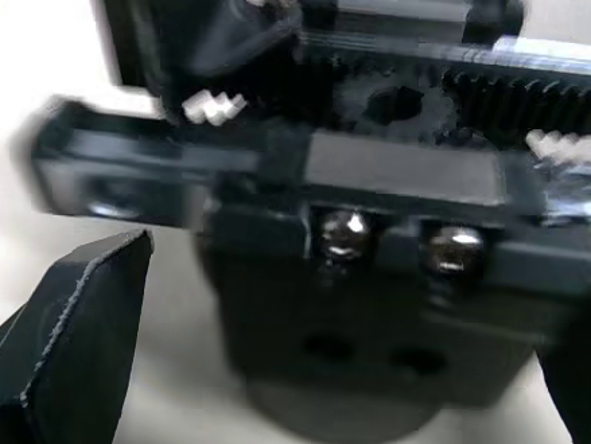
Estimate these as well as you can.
Prompt: How far is pixel [420, 213] located from pixel [61, 351]?
1: 8.2 centimetres 2: 14.6 centimetres 3: 4.6 centimetres 4: 2.6 centimetres
Response: 3

Prompt: Let me know the depth of pixel [455, 57].
1: 7.4 centimetres 2: 10.5 centimetres 3: 14.8 centimetres
Response: 1

Prompt: Please report the distance between the lens and pixel [543, 70].
1: 13.1 centimetres 2: 7.4 centimetres
Response: 2

